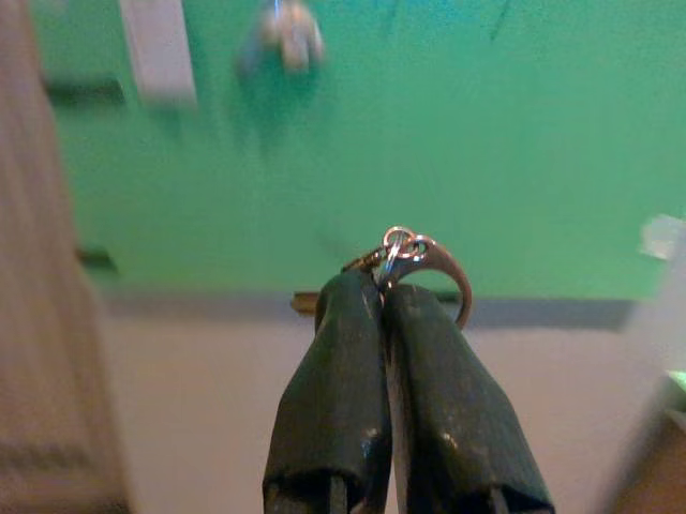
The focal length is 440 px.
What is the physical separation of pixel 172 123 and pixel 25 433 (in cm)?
70.6

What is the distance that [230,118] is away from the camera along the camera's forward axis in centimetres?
36.7

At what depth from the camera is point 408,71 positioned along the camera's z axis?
1.193ft

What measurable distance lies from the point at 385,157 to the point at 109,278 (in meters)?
0.305

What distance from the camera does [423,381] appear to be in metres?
0.063

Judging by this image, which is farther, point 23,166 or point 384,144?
point 23,166

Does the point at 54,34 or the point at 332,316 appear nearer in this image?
the point at 332,316

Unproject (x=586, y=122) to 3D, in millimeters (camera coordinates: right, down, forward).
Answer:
(223, -129, 398)

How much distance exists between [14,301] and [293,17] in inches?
23.15

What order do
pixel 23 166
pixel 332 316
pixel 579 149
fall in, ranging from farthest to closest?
pixel 23 166
pixel 579 149
pixel 332 316

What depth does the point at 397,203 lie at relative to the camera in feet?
1.379

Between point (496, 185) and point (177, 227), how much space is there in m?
0.313

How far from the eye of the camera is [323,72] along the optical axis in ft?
1.167

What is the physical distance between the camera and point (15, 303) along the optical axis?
0.621 metres

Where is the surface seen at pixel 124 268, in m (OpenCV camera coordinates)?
(-0.225, 0.008, 0.430)

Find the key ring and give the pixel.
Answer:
[429, 263]

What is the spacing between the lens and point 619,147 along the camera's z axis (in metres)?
0.413

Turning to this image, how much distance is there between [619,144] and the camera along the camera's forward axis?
411mm
